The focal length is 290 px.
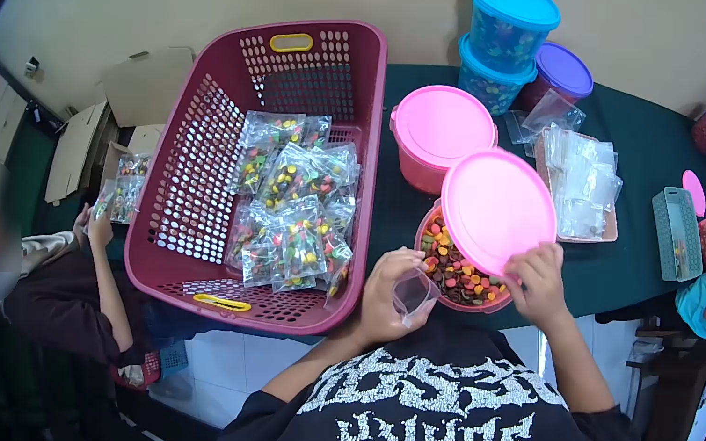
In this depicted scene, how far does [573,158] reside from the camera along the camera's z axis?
564mm

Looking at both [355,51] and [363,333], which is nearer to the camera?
[363,333]

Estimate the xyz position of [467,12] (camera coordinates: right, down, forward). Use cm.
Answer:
(28.6, -56.1, 57.1)

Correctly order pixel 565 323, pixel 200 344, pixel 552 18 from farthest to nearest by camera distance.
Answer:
pixel 200 344
pixel 552 18
pixel 565 323

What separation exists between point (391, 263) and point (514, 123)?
676 millimetres

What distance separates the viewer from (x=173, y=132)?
1.627 ft

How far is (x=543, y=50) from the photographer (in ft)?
1.909

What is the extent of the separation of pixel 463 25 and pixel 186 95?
0.723 metres

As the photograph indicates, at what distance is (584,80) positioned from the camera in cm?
55.2

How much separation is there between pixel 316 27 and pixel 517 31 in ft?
1.407

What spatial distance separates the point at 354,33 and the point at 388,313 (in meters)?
0.518

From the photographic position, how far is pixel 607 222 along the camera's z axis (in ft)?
1.860

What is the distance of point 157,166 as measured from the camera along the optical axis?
18.37 inches

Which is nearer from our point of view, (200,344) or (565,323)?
(565,323)

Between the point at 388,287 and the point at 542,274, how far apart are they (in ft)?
0.653

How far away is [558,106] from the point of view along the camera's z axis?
60.6 cm

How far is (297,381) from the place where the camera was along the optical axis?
1.231ft

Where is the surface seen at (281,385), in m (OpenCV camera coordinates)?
(-0.117, 0.249, 0.376)

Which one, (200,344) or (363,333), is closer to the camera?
(363,333)

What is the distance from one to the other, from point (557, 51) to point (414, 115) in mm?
541

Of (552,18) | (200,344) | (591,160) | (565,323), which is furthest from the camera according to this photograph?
(200,344)

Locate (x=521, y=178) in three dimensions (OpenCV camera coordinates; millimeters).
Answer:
(273, -69, 408)

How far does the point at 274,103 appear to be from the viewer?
0.724m
